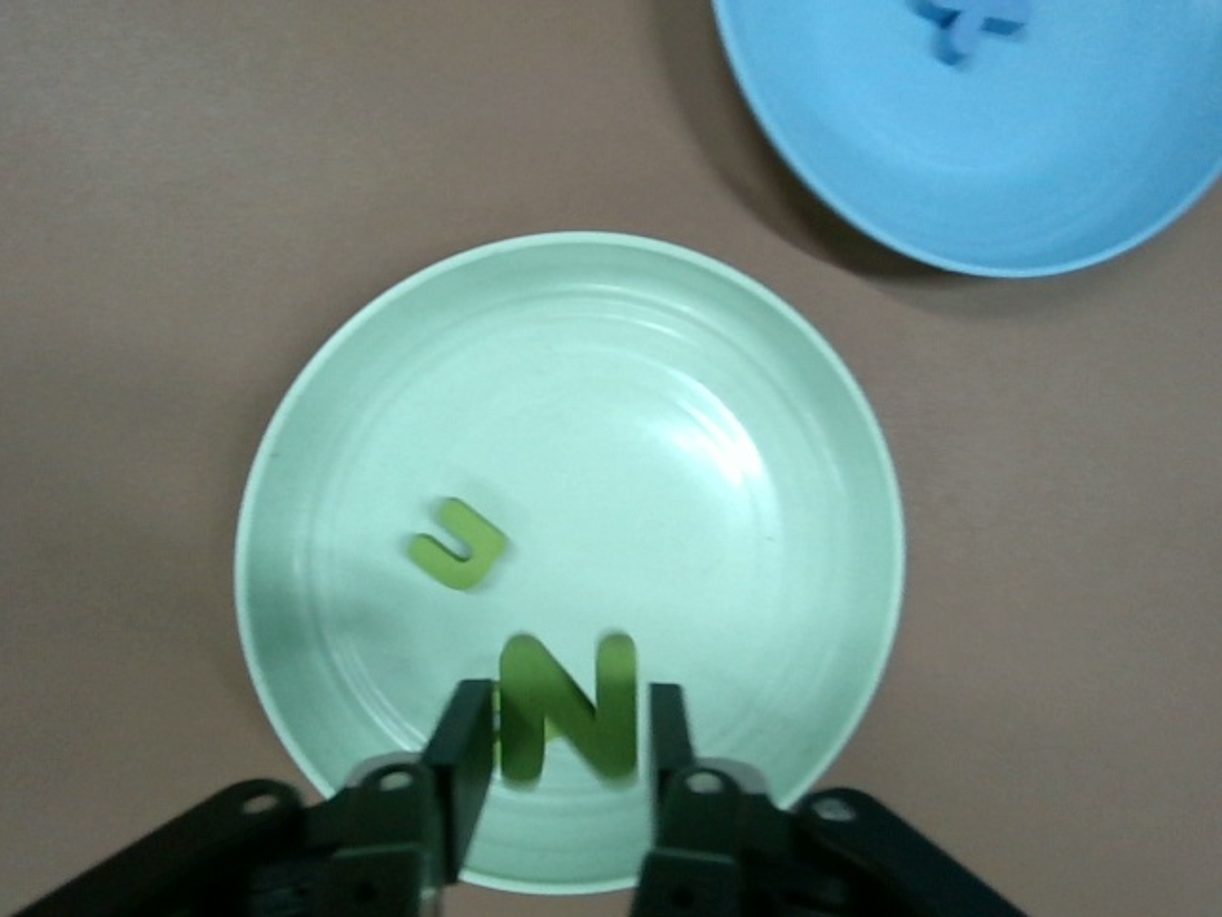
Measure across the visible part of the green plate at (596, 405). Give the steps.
Physical size ≈ 19.7 cm
Edge pixels: (268, 709), (866, 403)
Size in pixels = √((866 − 268)² + (709 − 403)²) = 672 px
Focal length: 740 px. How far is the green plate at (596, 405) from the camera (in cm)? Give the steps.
Depth = focal length × physical size ÷ size in pixels = 740 × 19.7 ÷ 672 = 21.7 cm
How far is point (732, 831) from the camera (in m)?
0.105
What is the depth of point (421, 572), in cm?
22.9
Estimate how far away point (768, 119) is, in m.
0.220
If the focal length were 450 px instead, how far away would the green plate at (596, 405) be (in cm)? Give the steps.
Depth = focal length × physical size ÷ size in pixels = 450 × 19.7 ÷ 672 = 13.2 cm
